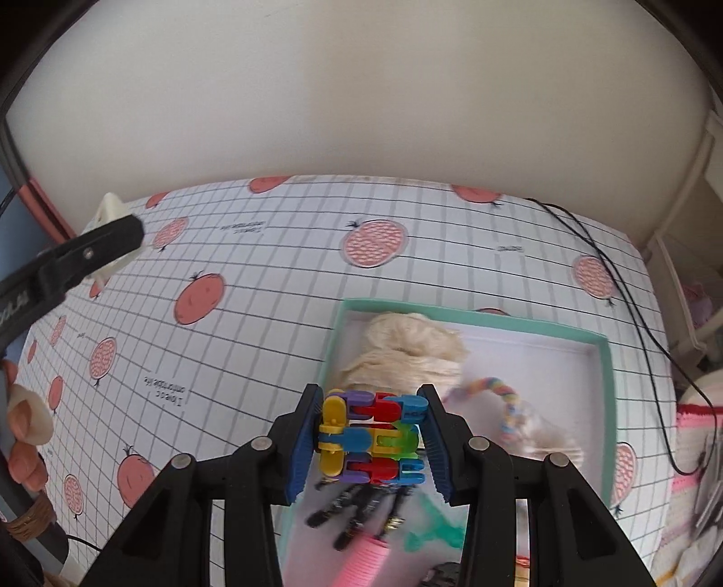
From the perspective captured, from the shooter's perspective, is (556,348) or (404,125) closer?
(556,348)

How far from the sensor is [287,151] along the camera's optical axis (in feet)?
1.21

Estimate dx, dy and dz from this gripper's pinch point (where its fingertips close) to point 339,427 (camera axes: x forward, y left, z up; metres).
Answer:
(-0.034, 0.010, -0.004)

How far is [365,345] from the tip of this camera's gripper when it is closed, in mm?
60

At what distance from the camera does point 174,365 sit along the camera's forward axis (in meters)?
0.21

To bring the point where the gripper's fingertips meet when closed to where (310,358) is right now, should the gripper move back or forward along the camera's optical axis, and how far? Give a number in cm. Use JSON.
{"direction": "forward", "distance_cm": 8.0}

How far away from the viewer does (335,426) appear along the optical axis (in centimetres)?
9.7

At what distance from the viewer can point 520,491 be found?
0.06 m

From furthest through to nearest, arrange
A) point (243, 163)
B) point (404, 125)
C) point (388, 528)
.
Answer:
point (243, 163) → point (404, 125) → point (388, 528)

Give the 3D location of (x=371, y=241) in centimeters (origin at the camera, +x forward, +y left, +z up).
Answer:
(26.4, -0.7, 7.3)

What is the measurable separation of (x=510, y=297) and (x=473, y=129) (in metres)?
0.23

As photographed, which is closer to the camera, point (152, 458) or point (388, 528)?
point (388, 528)

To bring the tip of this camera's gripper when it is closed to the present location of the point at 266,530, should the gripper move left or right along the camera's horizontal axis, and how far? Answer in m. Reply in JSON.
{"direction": "left", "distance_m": 0.023}

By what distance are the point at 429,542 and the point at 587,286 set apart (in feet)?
0.91

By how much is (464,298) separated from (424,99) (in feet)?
0.85

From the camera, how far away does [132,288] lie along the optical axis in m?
0.27

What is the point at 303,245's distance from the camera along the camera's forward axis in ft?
0.89

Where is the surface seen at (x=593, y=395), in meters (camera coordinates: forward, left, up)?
(0.161, -0.185, -0.064)

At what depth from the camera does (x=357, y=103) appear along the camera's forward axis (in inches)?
11.38

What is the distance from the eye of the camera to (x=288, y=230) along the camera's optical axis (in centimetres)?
28.3

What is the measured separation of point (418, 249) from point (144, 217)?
0.48 metres

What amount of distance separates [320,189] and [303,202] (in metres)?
0.03

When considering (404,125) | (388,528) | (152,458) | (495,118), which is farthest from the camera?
(404,125)

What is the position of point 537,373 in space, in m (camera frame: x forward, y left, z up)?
(0.183, -0.135, -0.044)

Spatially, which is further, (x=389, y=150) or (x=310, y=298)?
(x=389, y=150)

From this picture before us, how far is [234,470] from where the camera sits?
62mm

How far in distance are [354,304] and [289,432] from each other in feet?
0.44
